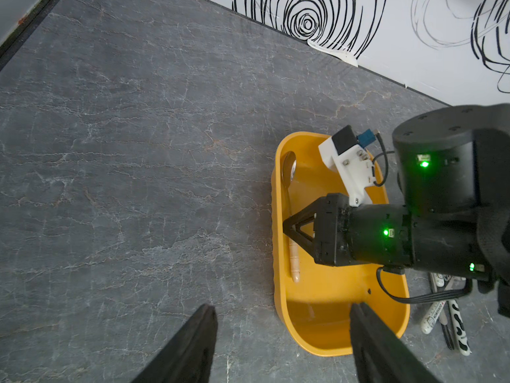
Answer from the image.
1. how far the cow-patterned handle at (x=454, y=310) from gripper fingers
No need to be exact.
~40 centimetres.
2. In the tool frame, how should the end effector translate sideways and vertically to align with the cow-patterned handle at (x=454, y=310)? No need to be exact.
Right: 28 centimetres / down: 24 centimetres.
